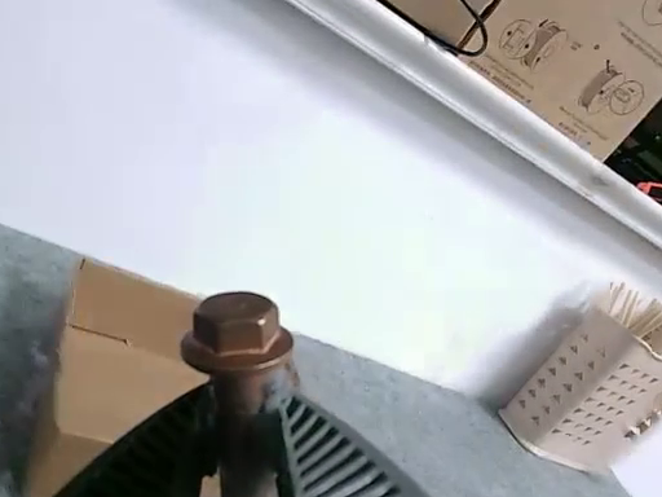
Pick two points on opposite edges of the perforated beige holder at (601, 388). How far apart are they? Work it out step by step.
True size ≈ 15.2 cm
Opposite edges: (543, 456), (643, 343)
Size in pixels = √((643 − 543)² + (456 − 343)²) = 151 px
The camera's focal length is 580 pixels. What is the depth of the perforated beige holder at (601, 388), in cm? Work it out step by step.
Depth = focal length × true size ÷ size in pixels = 580 × 15.2 ÷ 151 = 58.4 cm
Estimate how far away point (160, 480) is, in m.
0.098
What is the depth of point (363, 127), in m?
0.467
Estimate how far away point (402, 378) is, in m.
0.609
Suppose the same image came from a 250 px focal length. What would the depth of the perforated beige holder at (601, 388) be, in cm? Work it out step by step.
Depth = focal length × true size ÷ size in pixels = 250 × 15.2 ÷ 151 = 25.2 cm
